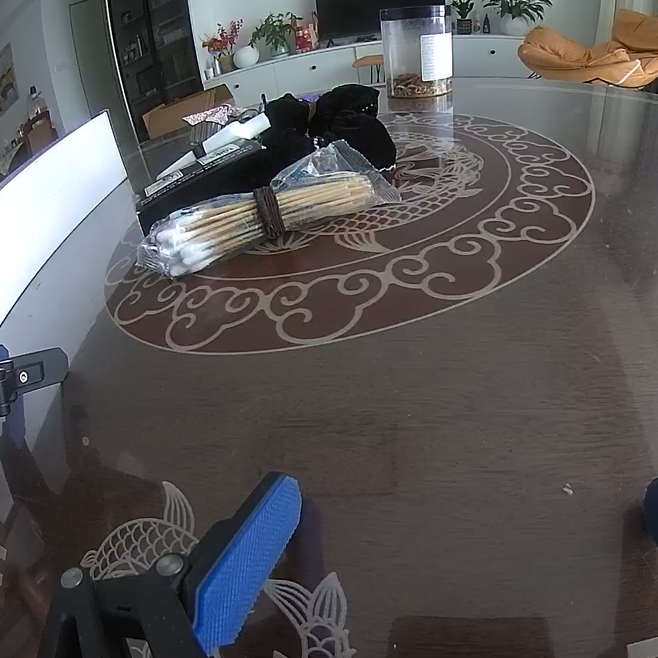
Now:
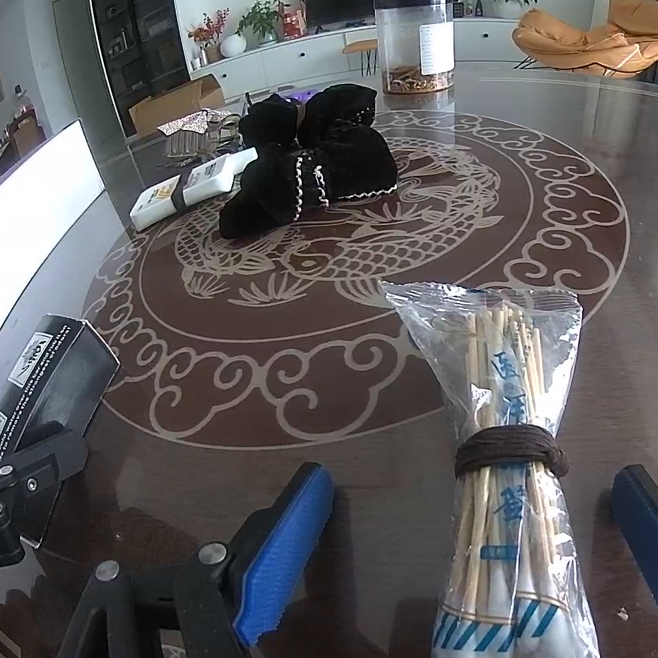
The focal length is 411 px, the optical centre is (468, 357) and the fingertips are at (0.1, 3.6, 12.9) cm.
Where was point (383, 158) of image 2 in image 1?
[383, 139]
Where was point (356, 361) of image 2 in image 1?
[347, 288]
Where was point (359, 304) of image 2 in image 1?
[353, 250]
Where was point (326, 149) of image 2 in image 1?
[333, 132]
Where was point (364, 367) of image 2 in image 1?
[353, 292]
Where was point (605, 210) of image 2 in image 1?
[574, 185]
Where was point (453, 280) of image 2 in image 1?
[433, 232]
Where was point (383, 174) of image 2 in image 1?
[383, 152]
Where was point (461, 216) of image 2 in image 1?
[445, 189]
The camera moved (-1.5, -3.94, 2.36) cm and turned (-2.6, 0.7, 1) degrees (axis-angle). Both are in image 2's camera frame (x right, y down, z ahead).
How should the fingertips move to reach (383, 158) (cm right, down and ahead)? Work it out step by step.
Same point in image 1: (383, 139)
Lens distortion: too large to triangulate
Depth by eye ≈ 21.4 cm
Right of the camera ≈ -4.9 cm
Down from the camera ≈ -11.5 cm
Offset = (right, down, depth) - fingertips = (-4.9, -11.5, 21.4) - (0.1, 3.6, 12.9) = (-5.0, -15.1, 8.5) cm
Would closing now pinch that exact spot? no
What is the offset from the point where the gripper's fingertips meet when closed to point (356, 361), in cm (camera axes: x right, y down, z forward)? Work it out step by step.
Same point in image 1: (347, 288)
Lens distortion: small
Without the rotation = (347, 288) rotated by (2.6, -0.7, -1) degrees = (339, 271)
Disparity in y = 271 - 361 = -90 px
Pixels from centre = 271 - 357 = -86 px
Depth = (focal length · move down - pixels from centre · move ahead) / disparity = (411 · (-3.94) - (-86) · 2.36) / (-90) = (-1619.34 - (-202.96)) / (-90) = -1416.38 / (-90) = 15.7 cm
Right of the camera = (x - centre x) · depth / focal length = (356 - 468) · 15.7 / 411 = -4.3 cm
Down from the camera = (y - centre y) · depth / focal length = (361 - 357) · 15.7 / 411 = 0.2 cm
Offset = (right, down, depth) - fingertips = (-4.3, 0.2, 15.7) - (0.1, 3.6, 12.9) = (-4.4, -3.4, 2.8) cm
Would closing now pinch that exact spot? no
